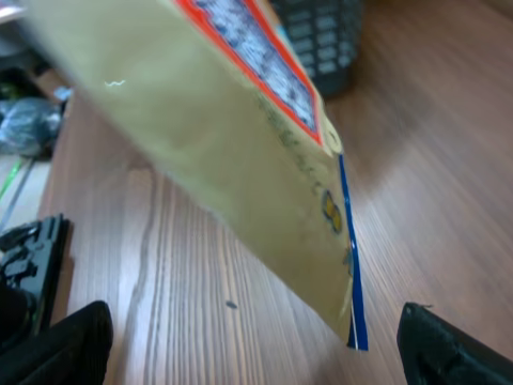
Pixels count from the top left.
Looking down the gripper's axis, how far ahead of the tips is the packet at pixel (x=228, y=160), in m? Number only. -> 0.027
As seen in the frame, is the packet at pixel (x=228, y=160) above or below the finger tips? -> above
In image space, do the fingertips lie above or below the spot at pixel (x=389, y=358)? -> above
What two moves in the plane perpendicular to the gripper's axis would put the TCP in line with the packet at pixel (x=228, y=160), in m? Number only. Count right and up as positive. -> [-0.008, 0.036]
